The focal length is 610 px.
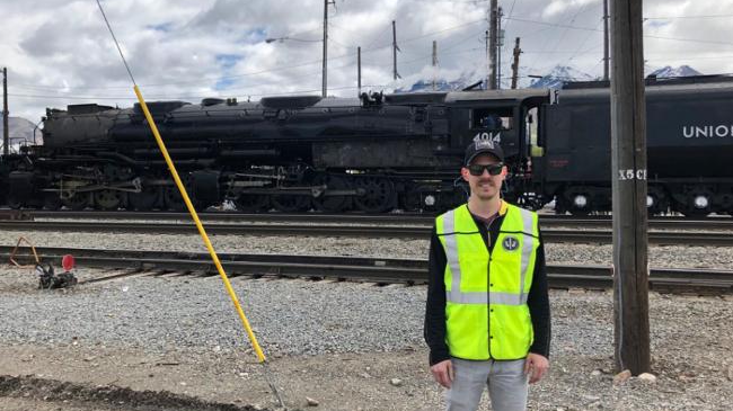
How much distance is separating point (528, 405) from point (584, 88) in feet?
42.5

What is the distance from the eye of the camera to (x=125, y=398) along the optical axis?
4.17 m

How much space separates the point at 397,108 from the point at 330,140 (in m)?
2.10

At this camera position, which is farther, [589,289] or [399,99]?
[399,99]

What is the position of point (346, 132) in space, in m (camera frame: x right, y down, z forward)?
(-0.55, -2.06, 17.14)

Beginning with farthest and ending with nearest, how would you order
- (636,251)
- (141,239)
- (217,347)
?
(141,239), (217,347), (636,251)

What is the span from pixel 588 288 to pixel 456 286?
544 centimetres

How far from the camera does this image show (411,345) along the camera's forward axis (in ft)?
17.4

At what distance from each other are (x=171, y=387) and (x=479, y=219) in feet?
9.21

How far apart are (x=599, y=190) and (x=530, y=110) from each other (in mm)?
2628

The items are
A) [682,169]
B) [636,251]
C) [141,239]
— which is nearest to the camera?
[636,251]

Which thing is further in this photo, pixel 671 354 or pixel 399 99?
pixel 399 99

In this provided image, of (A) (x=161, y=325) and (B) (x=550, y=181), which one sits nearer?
(A) (x=161, y=325)

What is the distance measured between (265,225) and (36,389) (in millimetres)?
8815

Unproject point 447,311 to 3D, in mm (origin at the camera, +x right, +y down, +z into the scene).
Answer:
(351, 462, 2674)

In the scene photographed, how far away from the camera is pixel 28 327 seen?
234 inches

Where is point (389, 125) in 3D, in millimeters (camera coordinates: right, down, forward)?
(630, -2187, 16703)

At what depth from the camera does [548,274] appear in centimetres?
786

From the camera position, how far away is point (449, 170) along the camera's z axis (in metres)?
16.3

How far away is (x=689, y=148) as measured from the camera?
569 inches

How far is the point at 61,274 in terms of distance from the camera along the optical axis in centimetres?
812

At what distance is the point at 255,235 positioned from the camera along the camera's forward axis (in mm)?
12590

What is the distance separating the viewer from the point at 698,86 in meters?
14.6
